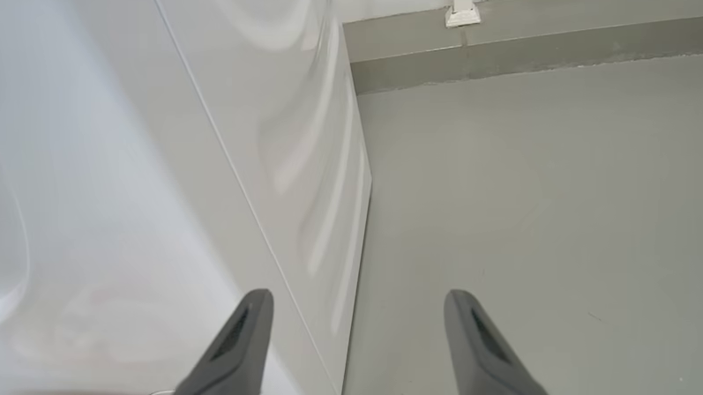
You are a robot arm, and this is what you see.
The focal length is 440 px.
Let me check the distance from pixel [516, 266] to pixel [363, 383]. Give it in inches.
10.6
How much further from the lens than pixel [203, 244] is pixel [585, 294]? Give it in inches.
11.9
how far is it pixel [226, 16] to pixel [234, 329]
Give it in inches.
9.7
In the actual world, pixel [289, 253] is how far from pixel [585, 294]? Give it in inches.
15.8
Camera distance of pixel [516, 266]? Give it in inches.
23.6
